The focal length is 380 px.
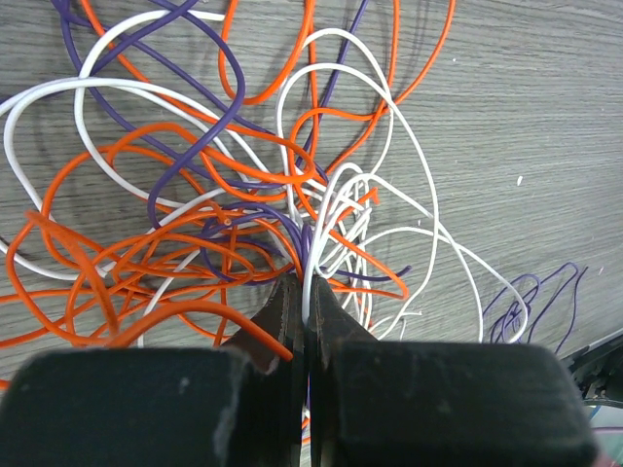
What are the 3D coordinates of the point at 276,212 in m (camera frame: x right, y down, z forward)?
(-0.012, -0.008, 0.131)

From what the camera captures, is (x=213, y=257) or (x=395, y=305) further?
(x=395, y=305)

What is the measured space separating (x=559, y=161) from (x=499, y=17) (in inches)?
4.40

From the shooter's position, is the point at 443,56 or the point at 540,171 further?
the point at 540,171

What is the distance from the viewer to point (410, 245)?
7.91 inches

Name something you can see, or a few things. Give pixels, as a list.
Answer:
- white cable [312, 254]

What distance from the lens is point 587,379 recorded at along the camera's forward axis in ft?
1.329

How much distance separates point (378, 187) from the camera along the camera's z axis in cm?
17.6

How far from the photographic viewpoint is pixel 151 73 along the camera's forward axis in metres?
0.115

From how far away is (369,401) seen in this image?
0.031 meters

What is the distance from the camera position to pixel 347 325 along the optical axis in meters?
0.092

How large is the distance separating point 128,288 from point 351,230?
3.48 inches

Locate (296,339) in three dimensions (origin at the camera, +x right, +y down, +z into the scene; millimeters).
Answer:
(-4, 23, 85)

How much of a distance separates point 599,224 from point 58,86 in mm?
361

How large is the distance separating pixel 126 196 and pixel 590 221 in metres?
0.325

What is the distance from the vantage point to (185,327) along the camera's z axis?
0.502ft

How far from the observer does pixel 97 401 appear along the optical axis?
0.031 meters

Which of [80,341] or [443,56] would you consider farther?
[443,56]
